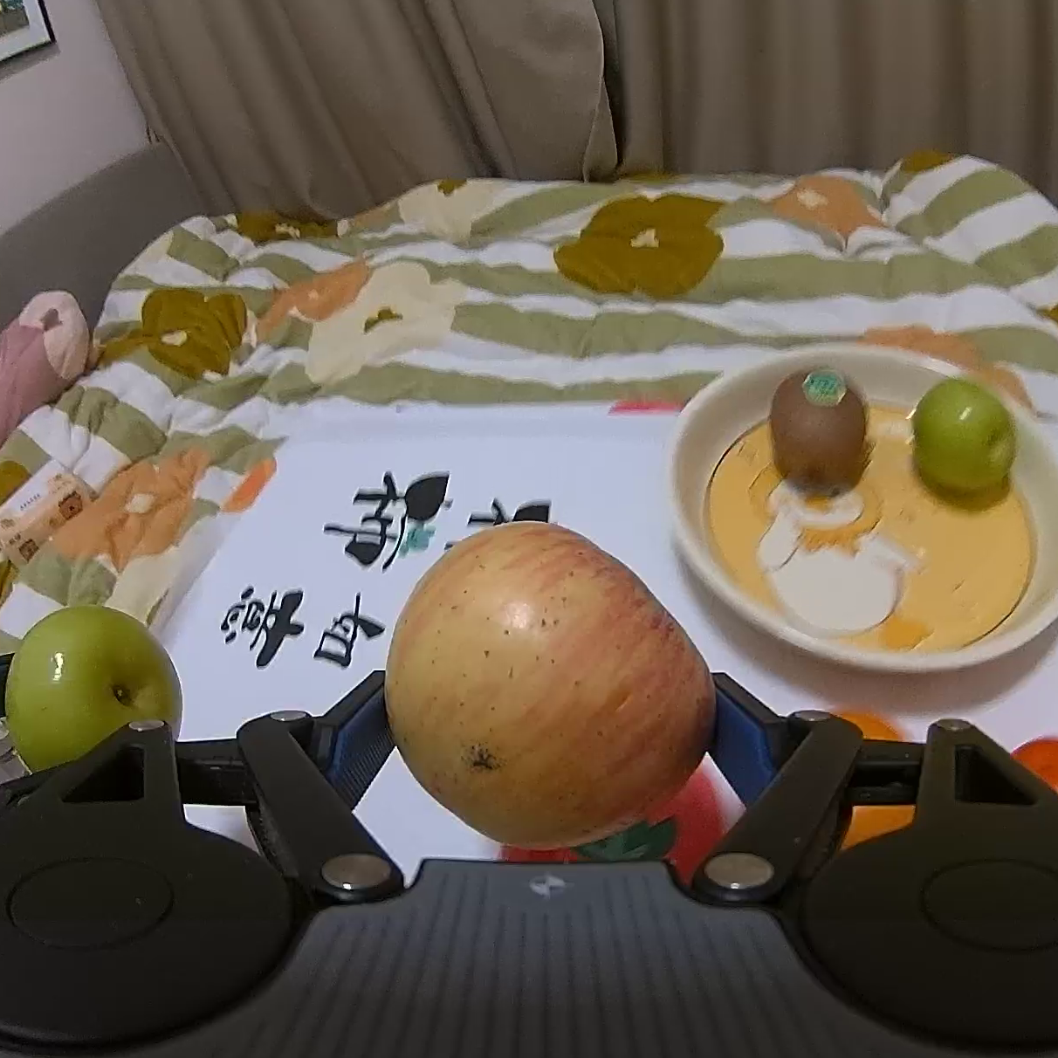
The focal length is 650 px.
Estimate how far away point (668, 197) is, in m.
0.889
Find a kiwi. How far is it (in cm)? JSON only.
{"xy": [820, 428], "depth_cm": 27.2}
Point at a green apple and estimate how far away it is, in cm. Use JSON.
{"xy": [92, 685], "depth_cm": 12.6}
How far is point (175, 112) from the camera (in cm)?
117.6
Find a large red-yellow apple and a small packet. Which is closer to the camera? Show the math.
Large red-yellow apple: pixel (548, 681), depth ≈ 9.8 cm
Small packet: pixel (42, 509), depth ≈ 67.5 cm
Depths: 9.8 < 67.5
Closer to the camera: large red-yellow apple
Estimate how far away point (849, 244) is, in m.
0.829
